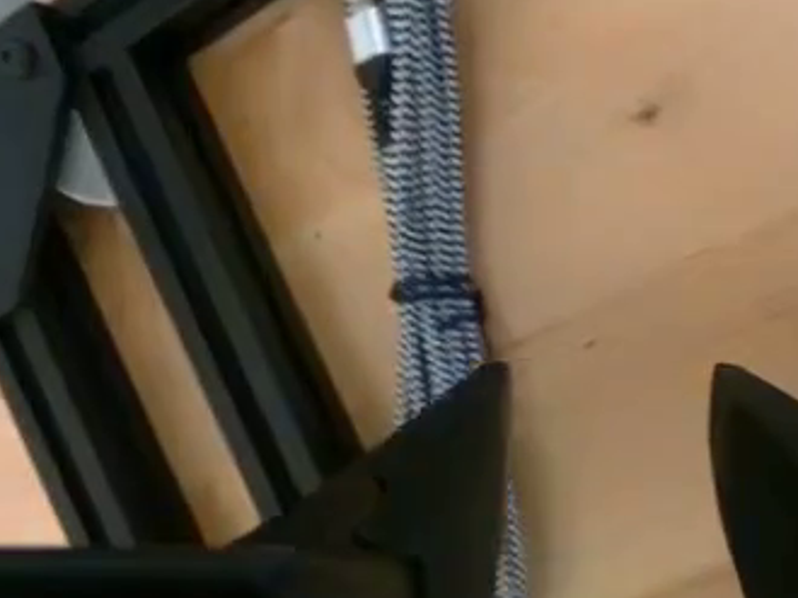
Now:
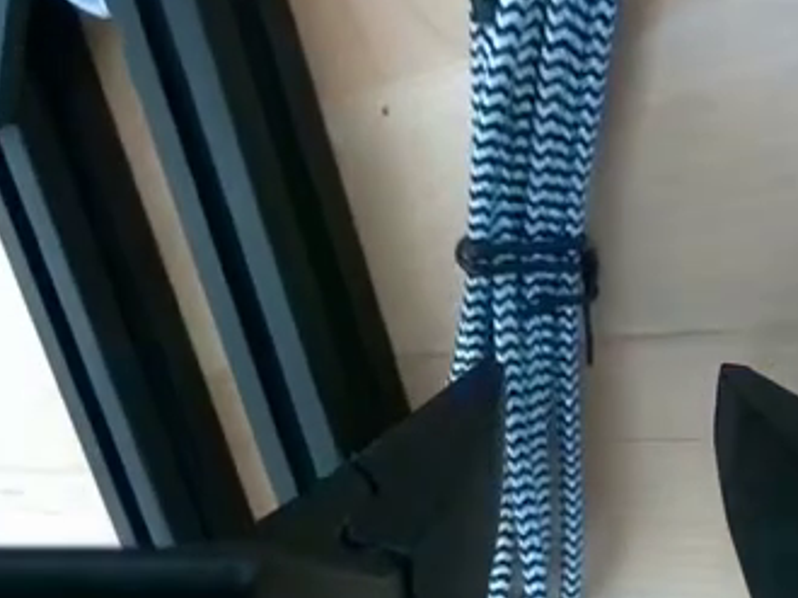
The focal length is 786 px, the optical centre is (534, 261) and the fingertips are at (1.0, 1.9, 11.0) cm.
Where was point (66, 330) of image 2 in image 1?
[69, 463]
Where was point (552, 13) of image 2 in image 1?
[424, 132]
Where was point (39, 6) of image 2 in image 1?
[51, 217]
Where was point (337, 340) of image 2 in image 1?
[306, 401]
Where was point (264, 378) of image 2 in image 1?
[256, 442]
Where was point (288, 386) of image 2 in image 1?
[277, 441]
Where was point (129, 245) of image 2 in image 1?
[119, 387]
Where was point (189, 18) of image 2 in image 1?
[183, 191]
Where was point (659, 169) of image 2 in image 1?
[505, 222]
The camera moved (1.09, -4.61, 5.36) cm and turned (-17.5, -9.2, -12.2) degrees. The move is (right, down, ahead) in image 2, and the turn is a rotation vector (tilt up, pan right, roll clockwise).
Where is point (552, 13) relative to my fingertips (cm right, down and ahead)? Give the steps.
Same point in image 1: (424, 132)
Lens distortion: small
Without the rotation = (424, 132) rotated by (17.5, 9.2, 12.2) degrees = (606, -142)
Disparity in y = -142 - 13 = -155 px
Pixels from centre = -142 - 261 = -403 px
Depth = (focal length * move down - pixels from centre * move ahead) / disparity = (786 * (-4.61) - (-403) * 5.36) / (-155) = (-3623.46 - (-2160.08)) / (-155) = -1463.38 / (-155) = 9.4 cm
Right of the camera = (x - centre x) * depth / focal length = (552 - 534) * 9.4 / 786 = 0.2 cm
Down from the camera = (y - centre y) * depth / focal length = (13 - 261) * 9.4 / 786 = -3.0 cm
Offset = (right, down, depth) - fingertips = (0.2, -3.0, 9.4) - (1.0, 1.9, 11.0) = (-0.8, -4.9, -1.6) cm
Between the fingers? no
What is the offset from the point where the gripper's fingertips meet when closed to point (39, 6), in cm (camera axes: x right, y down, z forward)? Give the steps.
Same point in image 1: (51, 217)
Lens distortion: small
Without the rotation = (51, 217) rotated by (17.5, 9.2, 12.2) degrees = (224, -112)
Disparity in x = 224 - 39 = 185 px
Pixels from centre = 224 - 534 = -310 px
Depth = (focal length * move right - pixels from centre * move ahead) / disparity = (786 * 1.09 - (-310) * 5.36) / 185 = (856.74 - (-1661.6)) / 185 = 2518.34 / 185 = 13.6 cm
Right of the camera ~ -8.7 cm
Down from the camera ~ -4.5 cm
Offset = (right, down, depth) - fingertips = (-8.7, -4.5, 13.6) - (1.0, 1.9, 11.0) = (-9.7, -6.4, 2.6) cm
Between the fingers? no
